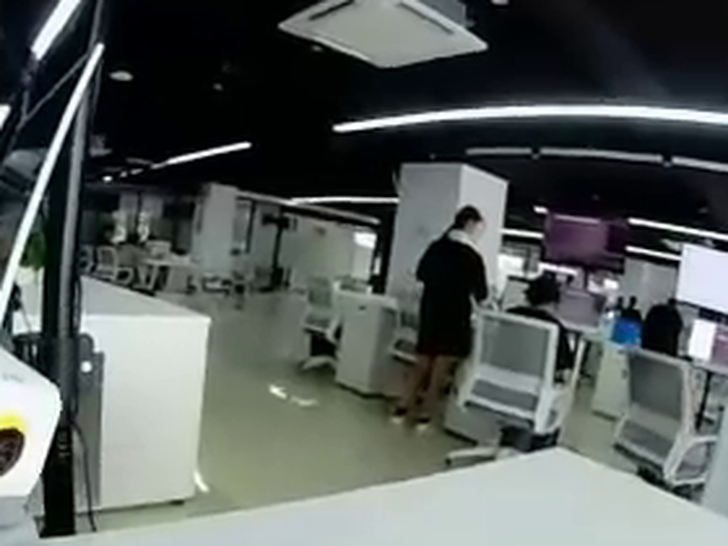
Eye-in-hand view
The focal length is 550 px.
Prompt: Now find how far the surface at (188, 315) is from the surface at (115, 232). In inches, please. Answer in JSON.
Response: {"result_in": 134.0}

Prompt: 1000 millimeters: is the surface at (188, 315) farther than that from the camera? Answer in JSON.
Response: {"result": true}

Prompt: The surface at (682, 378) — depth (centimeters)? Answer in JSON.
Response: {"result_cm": 217.1}

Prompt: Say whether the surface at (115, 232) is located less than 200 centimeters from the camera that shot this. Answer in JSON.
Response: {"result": false}

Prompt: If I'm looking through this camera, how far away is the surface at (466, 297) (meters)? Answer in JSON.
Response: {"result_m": 3.460}

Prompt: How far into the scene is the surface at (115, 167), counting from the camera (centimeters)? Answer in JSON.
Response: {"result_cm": 480.5}

